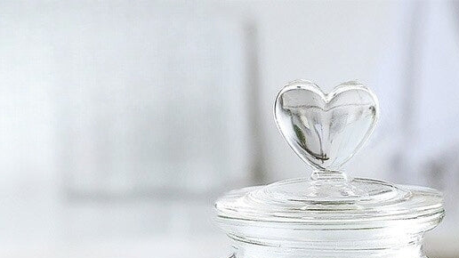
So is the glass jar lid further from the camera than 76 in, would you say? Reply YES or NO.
NO.
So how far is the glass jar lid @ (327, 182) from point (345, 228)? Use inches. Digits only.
1.5
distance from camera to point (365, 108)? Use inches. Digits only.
32.3
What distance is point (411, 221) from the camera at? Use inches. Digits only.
32.0
